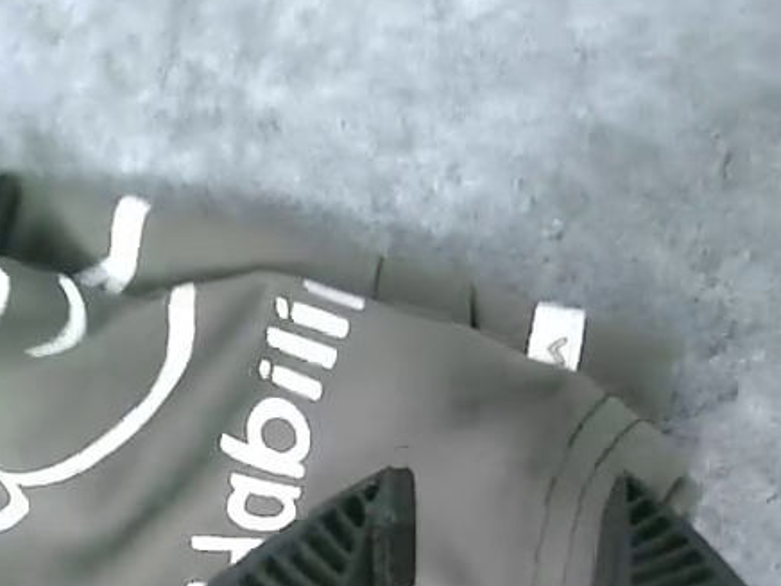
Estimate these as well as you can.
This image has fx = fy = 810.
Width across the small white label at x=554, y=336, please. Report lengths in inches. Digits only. 0.4
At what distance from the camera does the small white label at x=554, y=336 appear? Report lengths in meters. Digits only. 0.160
